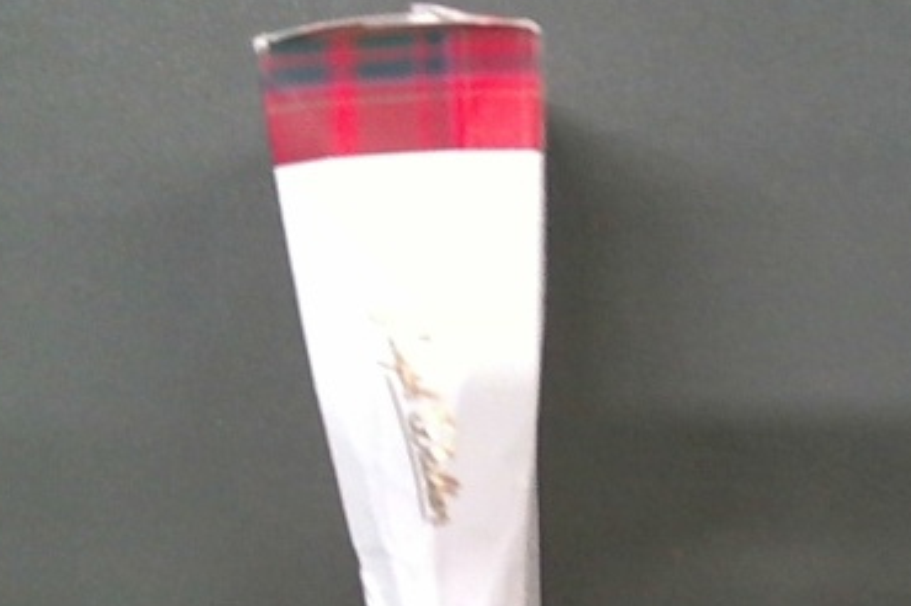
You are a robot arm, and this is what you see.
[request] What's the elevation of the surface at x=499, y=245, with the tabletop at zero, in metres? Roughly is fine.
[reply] 0.11 m
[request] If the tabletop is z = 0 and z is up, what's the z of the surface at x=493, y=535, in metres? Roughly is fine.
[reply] 0.11 m
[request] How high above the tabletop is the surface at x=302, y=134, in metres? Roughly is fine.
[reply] 0.11 m
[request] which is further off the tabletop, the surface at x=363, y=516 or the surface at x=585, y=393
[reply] the surface at x=363, y=516
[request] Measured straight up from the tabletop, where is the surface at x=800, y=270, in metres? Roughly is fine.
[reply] 0.00 m
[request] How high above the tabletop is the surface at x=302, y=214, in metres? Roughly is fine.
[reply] 0.11 m
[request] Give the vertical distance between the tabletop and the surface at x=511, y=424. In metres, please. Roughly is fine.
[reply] 0.11 m
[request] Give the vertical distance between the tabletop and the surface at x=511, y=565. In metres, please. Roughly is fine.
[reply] 0.11 m
